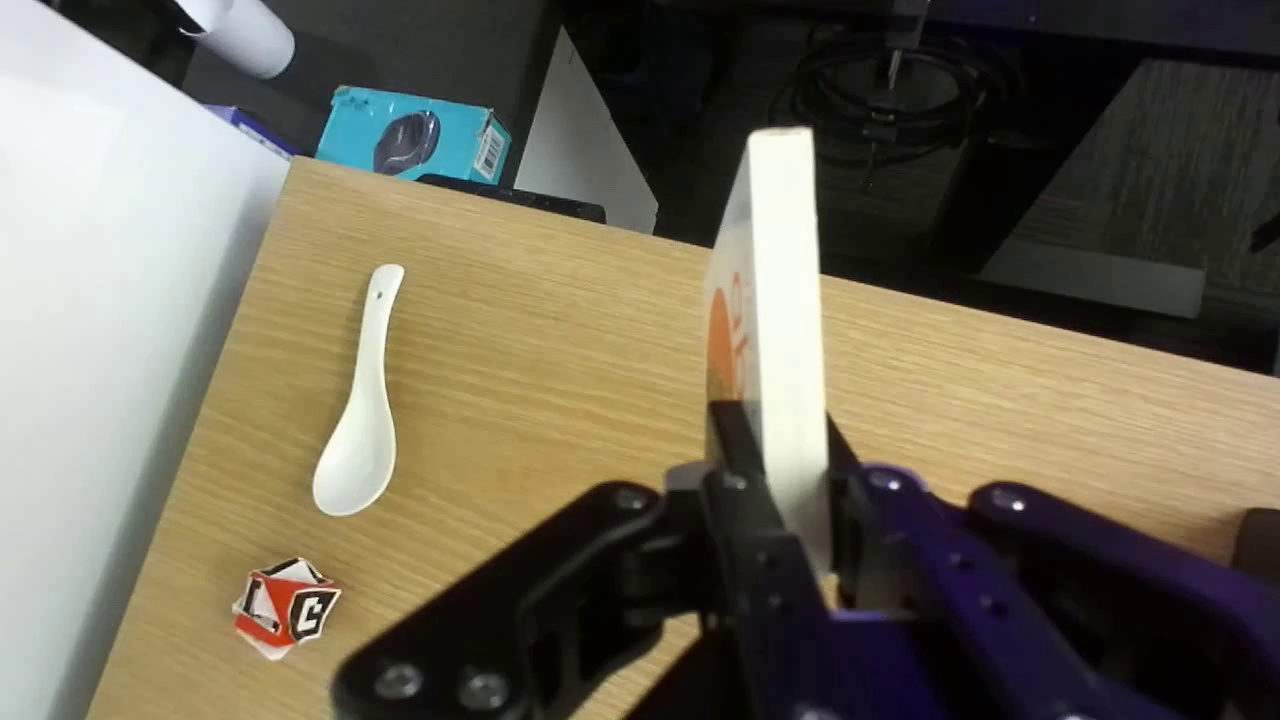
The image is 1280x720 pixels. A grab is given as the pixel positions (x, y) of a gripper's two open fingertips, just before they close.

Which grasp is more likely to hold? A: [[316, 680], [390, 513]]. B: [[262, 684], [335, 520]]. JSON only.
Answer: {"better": "B", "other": "slips"}

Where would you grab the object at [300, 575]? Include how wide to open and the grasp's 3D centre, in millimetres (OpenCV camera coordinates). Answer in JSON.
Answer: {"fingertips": [[294, 539], [307, 672]], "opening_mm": 66, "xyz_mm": [-174, 124, 376]}

